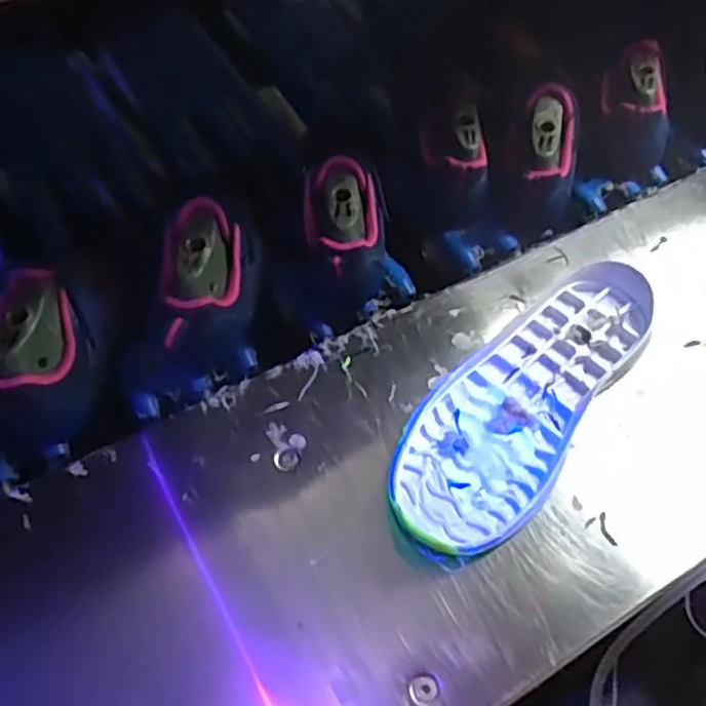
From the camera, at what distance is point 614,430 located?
0.458 m

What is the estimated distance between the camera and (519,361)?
0.466m

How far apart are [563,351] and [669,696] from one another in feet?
2.681

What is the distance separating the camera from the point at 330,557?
40.3 cm

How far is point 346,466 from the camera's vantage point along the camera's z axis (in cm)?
43.2

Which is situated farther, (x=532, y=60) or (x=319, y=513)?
(x=532, y=60)

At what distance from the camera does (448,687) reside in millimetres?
366

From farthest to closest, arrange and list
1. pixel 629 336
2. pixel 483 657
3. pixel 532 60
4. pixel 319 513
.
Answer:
pixel 532 60 → pixel 629 336 → pixel 319 513 → pixel 483 657

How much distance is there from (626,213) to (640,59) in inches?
5.62

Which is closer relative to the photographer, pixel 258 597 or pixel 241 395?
pixel 258 597

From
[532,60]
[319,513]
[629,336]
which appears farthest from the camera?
[532,60]

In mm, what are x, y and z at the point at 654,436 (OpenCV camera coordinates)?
(193, 54, 450)

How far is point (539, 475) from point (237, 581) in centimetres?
18.8

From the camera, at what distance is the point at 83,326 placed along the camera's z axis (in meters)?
0.462

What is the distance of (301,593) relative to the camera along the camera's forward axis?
1.286 feet

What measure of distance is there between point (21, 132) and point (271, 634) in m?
0.583

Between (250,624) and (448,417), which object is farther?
(448,417)

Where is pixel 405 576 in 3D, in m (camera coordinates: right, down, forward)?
(0.030, 0.127, 0.399)

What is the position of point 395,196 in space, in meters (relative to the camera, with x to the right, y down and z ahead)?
(0.037, -0.137, 0.617)

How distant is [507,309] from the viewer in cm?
50.2

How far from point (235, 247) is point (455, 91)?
0.235m

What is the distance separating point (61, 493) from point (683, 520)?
0.375m

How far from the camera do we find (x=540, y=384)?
45.6 cm
